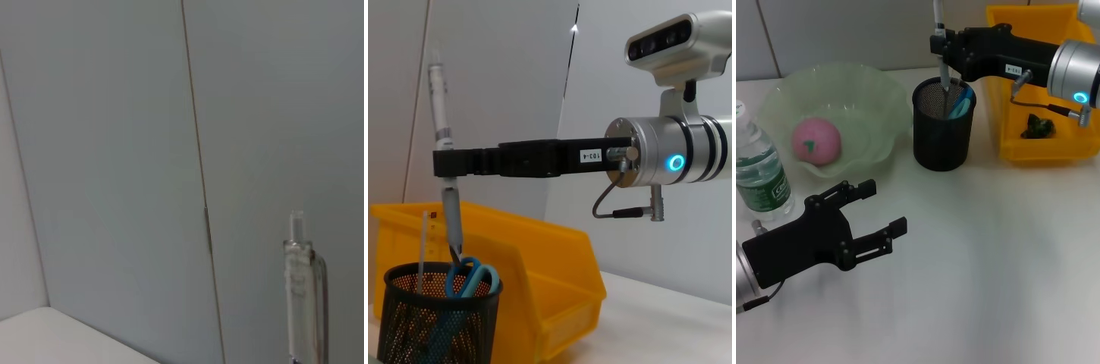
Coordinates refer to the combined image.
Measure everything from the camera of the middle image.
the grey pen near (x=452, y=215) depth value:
13.2 in
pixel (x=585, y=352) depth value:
19.3 in
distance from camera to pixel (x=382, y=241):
18.5 in
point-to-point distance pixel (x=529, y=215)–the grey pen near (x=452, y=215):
20.3 in
